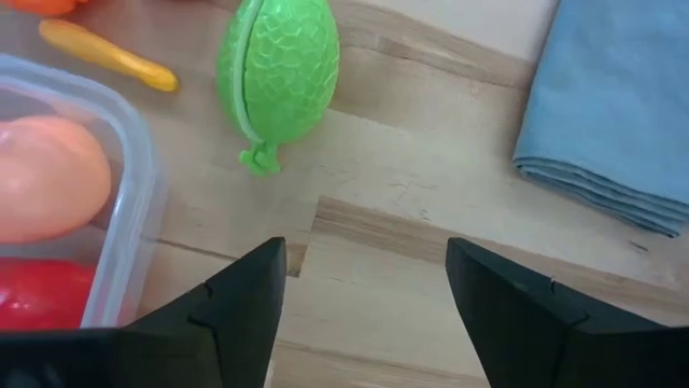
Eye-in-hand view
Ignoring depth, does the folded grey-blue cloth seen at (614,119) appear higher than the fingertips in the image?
Yes

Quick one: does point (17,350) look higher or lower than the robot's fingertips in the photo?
Lower

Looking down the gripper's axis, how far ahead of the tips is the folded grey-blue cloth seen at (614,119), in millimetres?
About 90 millimetres

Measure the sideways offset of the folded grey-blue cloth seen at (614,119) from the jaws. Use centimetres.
13.2 centimetres to the right

